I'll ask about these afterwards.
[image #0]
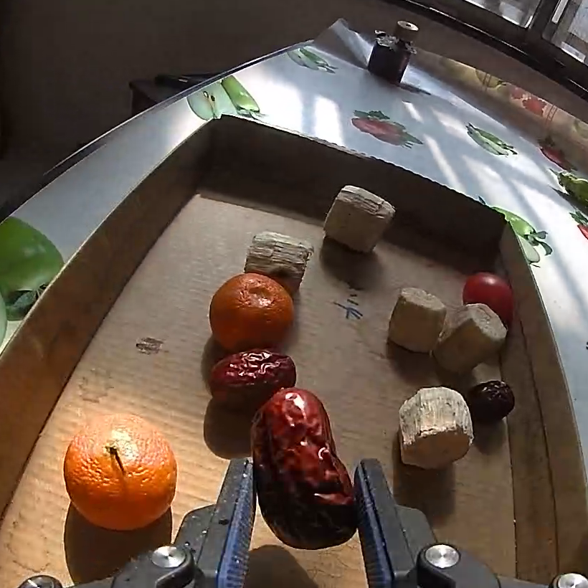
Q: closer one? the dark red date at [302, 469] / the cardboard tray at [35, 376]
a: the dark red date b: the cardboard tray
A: a
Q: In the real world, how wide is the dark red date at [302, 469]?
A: 0.9 inches.
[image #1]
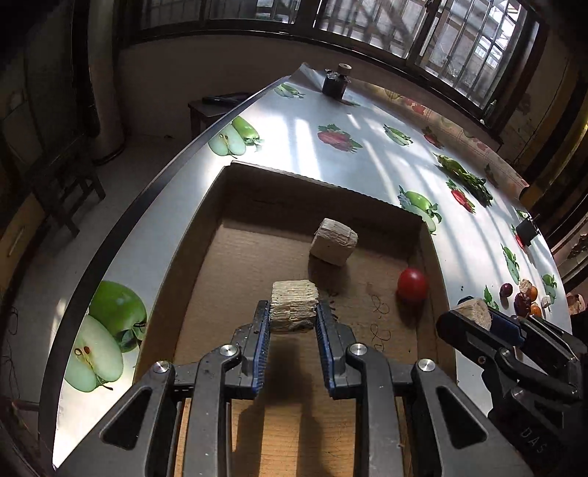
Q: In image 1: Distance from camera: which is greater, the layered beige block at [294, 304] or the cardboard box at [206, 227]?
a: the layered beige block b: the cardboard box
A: b
